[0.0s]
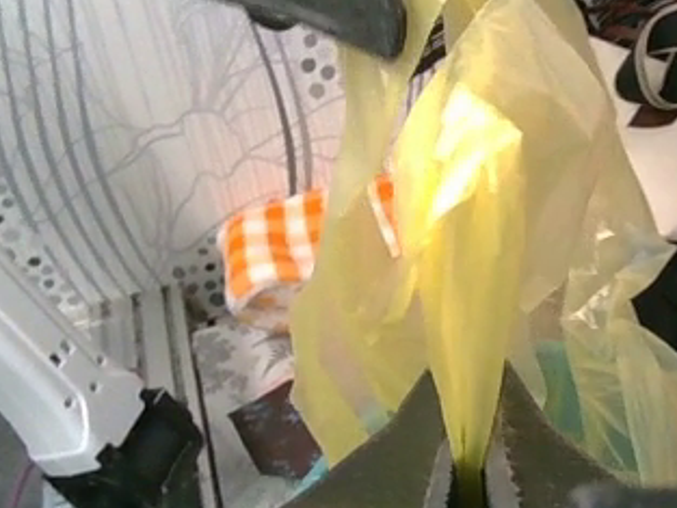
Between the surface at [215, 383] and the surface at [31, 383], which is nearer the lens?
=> the surface at [31, 383]
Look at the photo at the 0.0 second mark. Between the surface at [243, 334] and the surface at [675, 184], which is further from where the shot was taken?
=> the surface at [243, 334]
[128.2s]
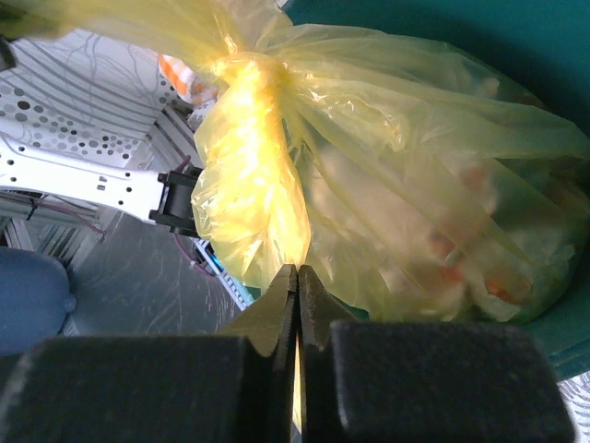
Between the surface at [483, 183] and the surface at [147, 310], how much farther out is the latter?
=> 0.424 meters
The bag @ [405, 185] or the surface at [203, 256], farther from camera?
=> the surface at [203, 256]
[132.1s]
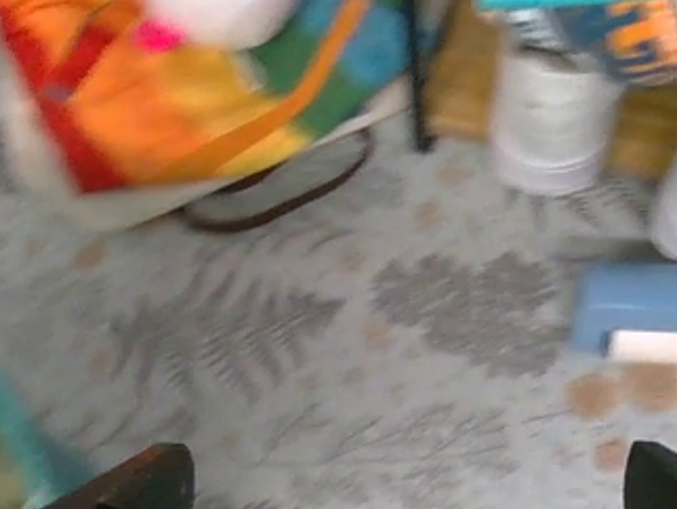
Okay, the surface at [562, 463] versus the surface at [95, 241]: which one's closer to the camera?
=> the surface at [562, 463]
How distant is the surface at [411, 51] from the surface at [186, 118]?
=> 0.158 meters
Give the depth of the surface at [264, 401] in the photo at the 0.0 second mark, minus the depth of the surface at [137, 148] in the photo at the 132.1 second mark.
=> 0.129 meters
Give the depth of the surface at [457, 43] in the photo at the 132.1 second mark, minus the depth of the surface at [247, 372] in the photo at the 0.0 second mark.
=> -0.193 meters
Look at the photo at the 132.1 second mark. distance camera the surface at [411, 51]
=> 0.524 meters
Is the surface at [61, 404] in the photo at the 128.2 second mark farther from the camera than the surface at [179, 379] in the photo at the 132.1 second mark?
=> no
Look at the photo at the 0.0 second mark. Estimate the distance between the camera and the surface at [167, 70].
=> 0.769 meters
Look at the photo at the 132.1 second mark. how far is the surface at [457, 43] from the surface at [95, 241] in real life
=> 0.286 meters
